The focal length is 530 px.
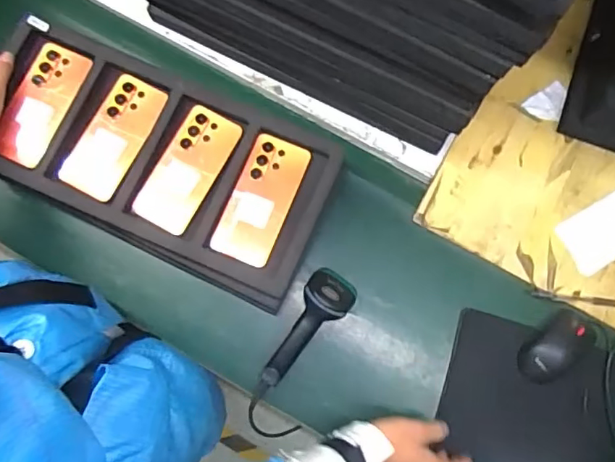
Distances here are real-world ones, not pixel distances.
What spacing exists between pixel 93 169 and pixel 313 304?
348mm

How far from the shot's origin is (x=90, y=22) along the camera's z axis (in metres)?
0.829

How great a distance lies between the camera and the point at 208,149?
28.11 inches

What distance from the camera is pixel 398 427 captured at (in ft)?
2.051

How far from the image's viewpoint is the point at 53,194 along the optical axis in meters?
0.697

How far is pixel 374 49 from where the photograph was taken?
0.590 m

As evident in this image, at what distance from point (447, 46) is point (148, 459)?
516 mm

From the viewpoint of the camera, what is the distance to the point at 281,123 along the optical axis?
2.328 ft

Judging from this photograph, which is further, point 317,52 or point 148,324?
point 148,324

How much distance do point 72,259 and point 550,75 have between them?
77.2 centimetres

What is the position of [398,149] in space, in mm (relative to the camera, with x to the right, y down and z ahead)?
(135, -122, 784)

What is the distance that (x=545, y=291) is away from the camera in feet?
2.456

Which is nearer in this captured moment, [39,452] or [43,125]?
[39,452]

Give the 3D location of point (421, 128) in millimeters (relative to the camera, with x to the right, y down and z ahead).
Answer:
(153, -138, 710)

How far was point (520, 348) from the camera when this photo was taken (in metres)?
0.751

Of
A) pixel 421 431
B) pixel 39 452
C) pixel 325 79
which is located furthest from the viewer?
pixel 325 79

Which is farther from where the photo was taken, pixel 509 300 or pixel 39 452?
pixel 509 300

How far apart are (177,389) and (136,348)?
8.9cm

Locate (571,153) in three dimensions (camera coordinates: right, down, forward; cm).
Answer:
(39.6, -11.6, 79.2)

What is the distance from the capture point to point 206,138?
712 mm

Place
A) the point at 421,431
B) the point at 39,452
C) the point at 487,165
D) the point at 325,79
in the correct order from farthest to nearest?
the point at 487,165 > the point at 325,79 > the point at 421,431 > the point at 39,452

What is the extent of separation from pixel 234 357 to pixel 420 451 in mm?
271

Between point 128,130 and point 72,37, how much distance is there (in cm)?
15.2
